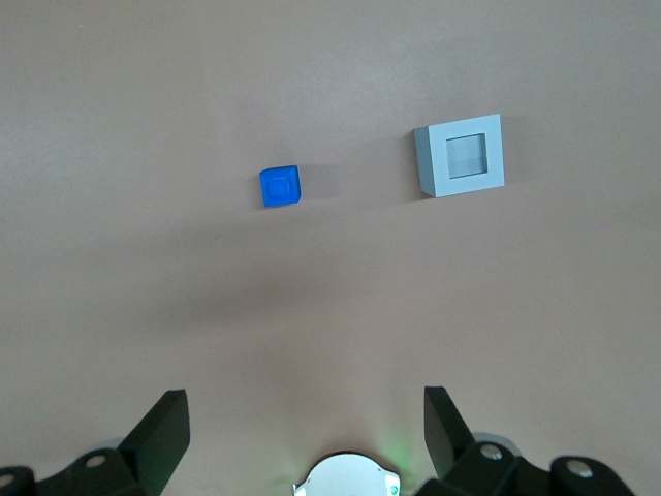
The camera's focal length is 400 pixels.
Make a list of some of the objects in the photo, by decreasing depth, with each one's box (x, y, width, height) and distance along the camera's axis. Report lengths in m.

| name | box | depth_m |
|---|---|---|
| light blue square block | [414, 115, 91, 82] | 0.512 |
| blue cube | [259, 165, 42, 43] | 0.504 |

